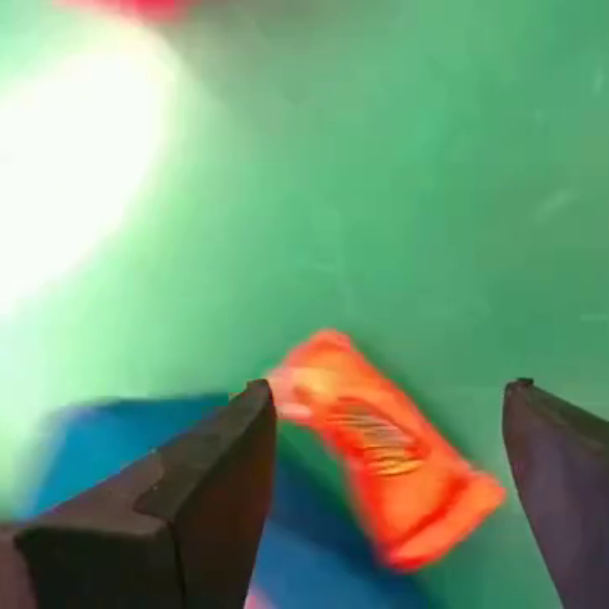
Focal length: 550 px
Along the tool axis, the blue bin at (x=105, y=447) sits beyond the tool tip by 5 centimeters.
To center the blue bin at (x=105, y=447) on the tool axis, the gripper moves 9 centimeters left and 5 centimeters down.
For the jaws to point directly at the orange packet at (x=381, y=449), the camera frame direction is down.
